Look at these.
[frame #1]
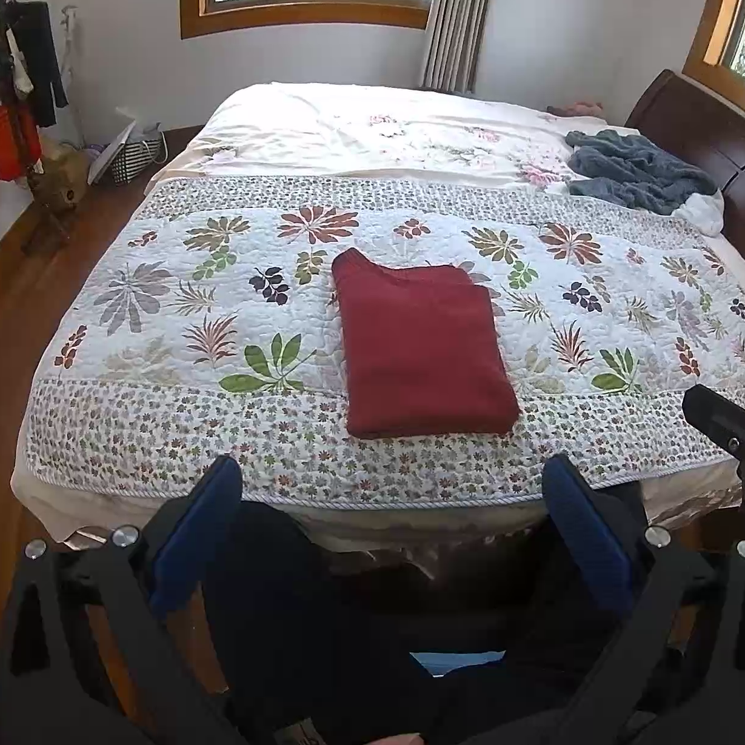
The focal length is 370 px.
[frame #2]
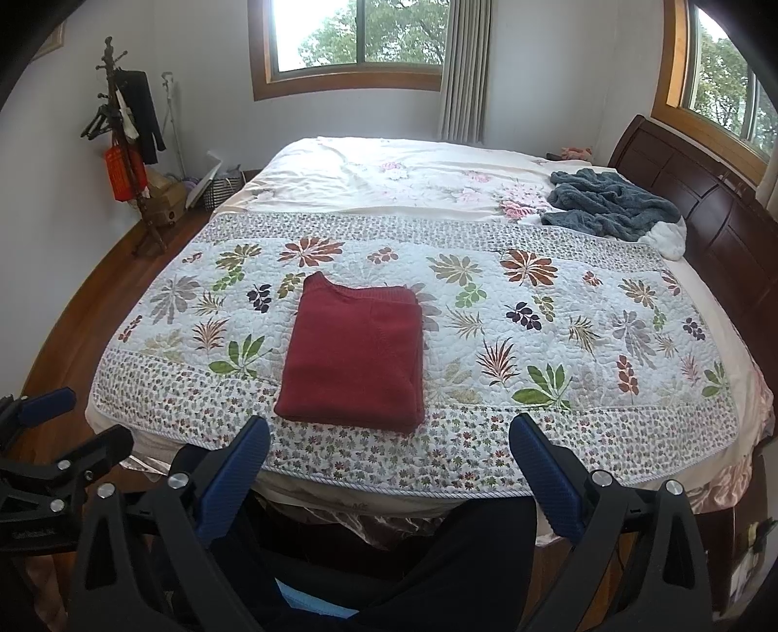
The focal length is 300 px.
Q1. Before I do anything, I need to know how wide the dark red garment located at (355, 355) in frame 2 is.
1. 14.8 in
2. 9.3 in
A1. 2. 9.3 in

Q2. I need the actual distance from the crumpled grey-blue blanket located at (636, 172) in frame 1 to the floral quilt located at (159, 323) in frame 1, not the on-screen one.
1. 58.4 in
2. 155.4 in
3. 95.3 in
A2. 1. 58.4 in

